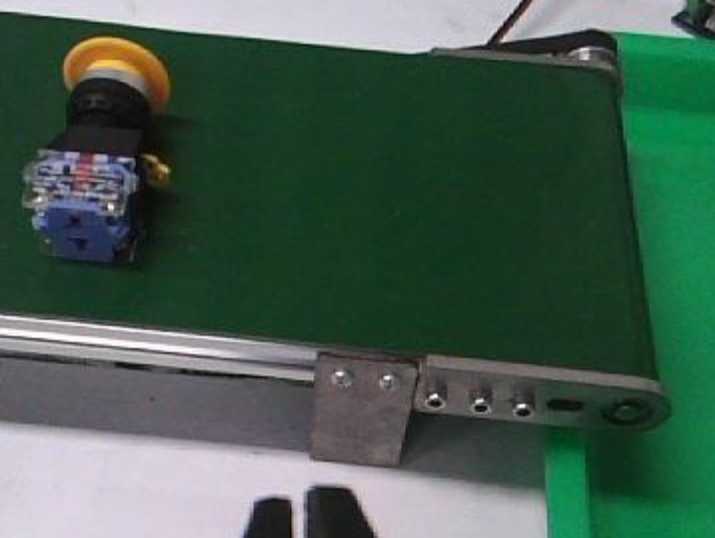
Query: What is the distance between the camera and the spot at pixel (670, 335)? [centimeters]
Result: 39.1cm
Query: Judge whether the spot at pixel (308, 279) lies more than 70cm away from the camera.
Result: no
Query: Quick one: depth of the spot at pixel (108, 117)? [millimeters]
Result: 328mm
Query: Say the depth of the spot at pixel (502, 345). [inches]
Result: 12.3in
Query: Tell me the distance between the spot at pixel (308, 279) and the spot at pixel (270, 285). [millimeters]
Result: 13mm
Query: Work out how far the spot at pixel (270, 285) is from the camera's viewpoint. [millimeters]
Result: 320mm
